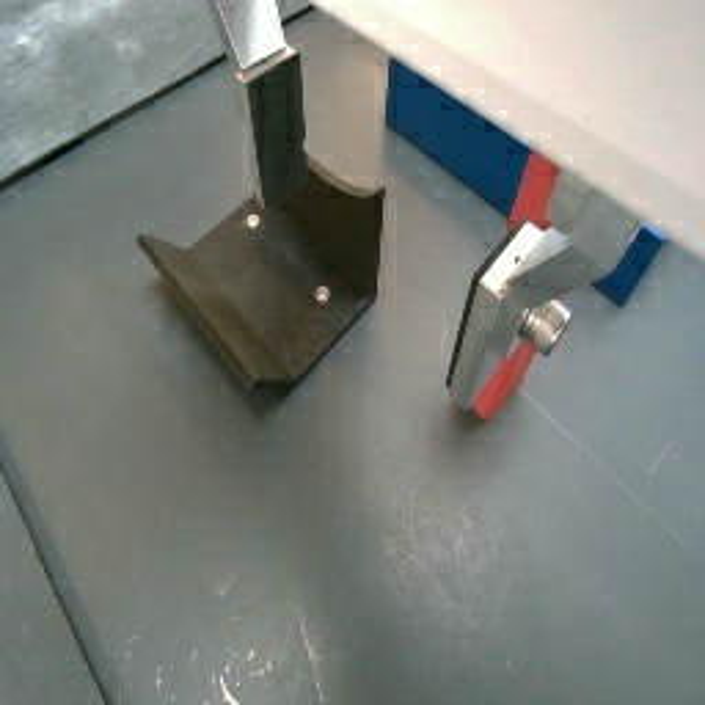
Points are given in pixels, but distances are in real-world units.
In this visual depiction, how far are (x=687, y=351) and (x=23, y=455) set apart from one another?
42.6 cm

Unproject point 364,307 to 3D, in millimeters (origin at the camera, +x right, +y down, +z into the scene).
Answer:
(14, -23, 295)

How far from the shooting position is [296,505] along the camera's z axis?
0.24 meters

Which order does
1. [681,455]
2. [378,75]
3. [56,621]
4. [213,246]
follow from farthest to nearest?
[378,75] → [213,246] → [681,455] → [56,621]

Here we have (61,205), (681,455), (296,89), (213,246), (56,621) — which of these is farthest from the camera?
(61,205)

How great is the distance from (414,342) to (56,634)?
9.01 inches

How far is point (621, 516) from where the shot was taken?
24.0 centimetres

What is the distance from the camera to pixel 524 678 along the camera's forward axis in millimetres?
206

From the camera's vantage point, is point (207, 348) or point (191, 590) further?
point (207, 348)

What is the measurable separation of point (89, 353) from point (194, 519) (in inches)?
4.69

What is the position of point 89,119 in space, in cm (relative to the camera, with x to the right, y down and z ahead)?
(-22.5, -15.4, 37.6)

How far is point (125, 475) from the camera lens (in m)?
0.25

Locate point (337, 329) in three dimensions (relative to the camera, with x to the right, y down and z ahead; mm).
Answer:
(-5, -12, 285)

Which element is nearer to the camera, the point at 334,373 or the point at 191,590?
the point at 191,590

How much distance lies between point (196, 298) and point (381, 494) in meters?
0.14

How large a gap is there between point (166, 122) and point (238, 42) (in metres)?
0.29

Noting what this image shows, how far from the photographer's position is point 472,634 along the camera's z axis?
21.5 cm

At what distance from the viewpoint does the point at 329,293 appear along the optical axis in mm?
296

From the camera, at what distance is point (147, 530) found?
9.27 inches

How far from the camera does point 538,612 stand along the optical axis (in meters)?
0.22

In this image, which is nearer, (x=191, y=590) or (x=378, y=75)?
(x=191, y=590)

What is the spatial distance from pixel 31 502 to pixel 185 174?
0.22 m

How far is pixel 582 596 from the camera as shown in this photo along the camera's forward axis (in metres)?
0.22
